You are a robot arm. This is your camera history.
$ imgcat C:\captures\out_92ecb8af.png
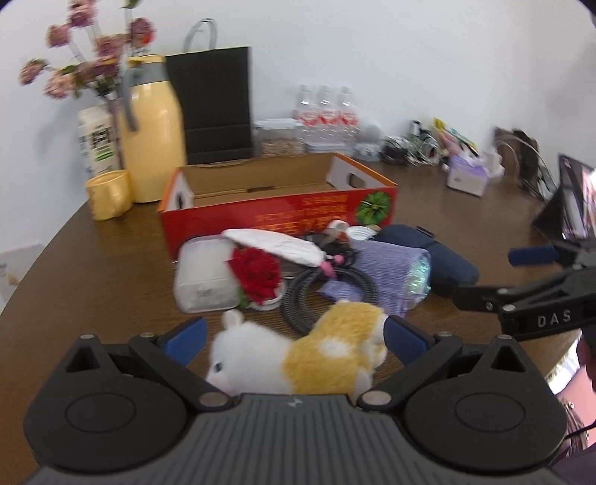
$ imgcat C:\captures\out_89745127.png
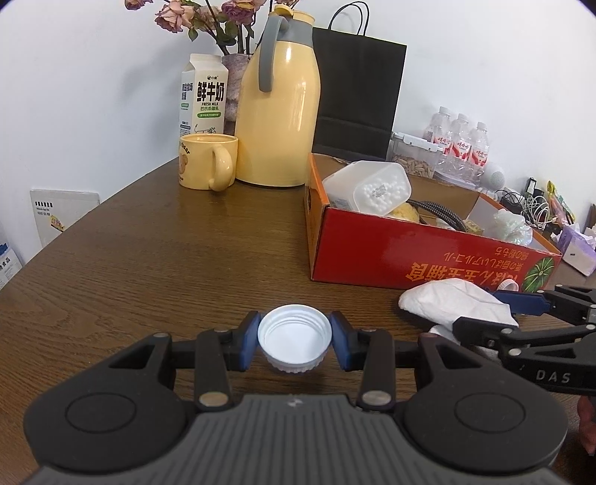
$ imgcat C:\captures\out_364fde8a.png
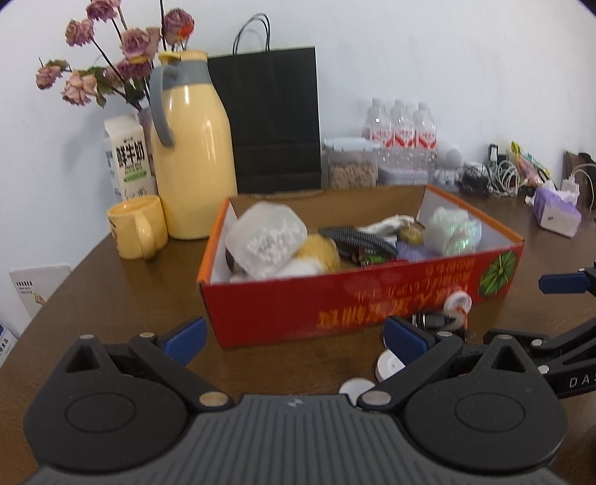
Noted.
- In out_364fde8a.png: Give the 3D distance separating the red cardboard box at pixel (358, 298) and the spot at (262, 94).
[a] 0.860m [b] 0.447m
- b
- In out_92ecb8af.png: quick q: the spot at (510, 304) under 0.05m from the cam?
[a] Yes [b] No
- b
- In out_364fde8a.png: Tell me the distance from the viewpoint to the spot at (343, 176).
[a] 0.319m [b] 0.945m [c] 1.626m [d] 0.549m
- d
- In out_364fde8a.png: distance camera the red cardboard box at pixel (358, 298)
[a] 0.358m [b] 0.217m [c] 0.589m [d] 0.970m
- b
